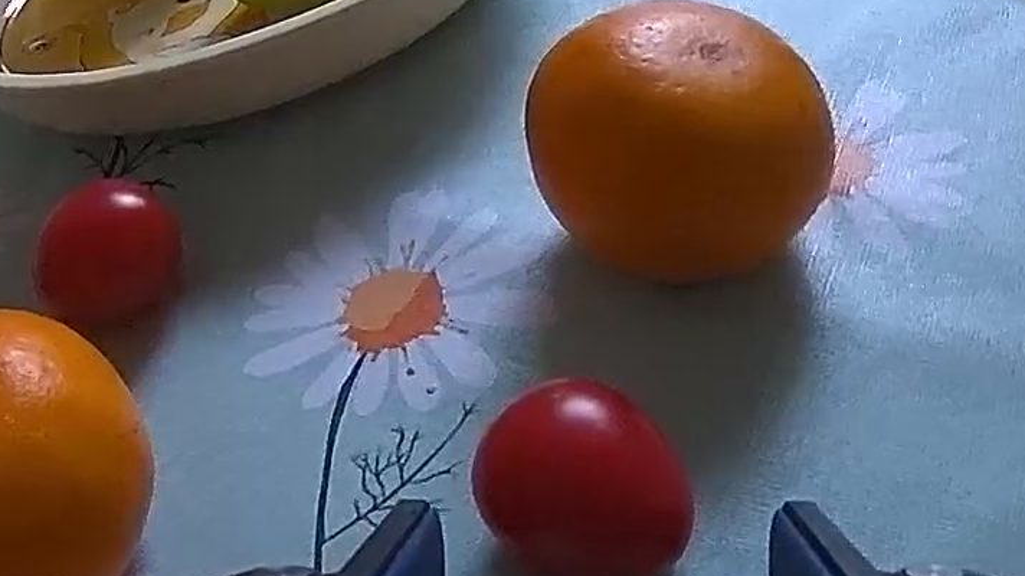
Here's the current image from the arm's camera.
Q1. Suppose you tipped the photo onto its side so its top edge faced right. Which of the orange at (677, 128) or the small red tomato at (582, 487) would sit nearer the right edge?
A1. the orange

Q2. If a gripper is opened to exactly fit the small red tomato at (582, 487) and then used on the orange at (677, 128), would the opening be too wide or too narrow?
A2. too narrow

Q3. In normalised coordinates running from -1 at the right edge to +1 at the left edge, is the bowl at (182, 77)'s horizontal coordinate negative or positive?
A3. positive

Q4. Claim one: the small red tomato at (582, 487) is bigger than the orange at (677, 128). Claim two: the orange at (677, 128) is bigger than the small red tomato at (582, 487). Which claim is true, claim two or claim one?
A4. claim two

